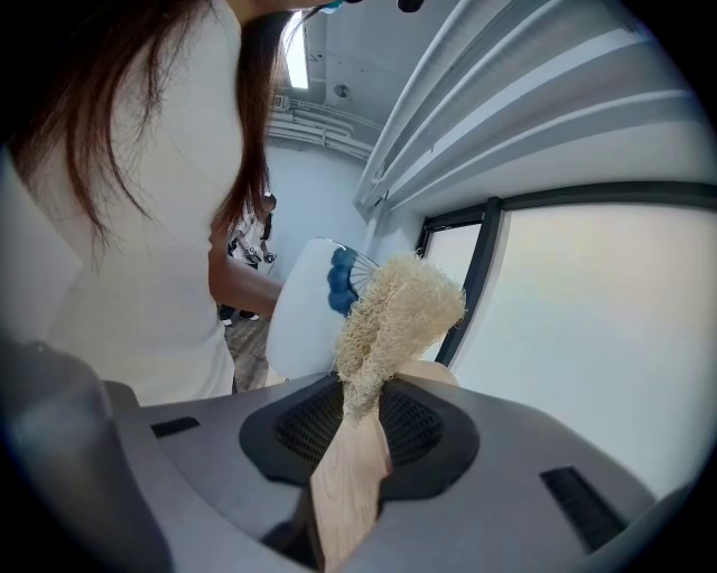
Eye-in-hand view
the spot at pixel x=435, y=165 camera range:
1.08 m
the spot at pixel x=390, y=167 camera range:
1.36 m
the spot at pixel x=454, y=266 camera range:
1.28 m
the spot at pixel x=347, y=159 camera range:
2.34 m
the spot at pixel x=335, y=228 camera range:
2.48 m
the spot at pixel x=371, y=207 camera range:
2.49 m
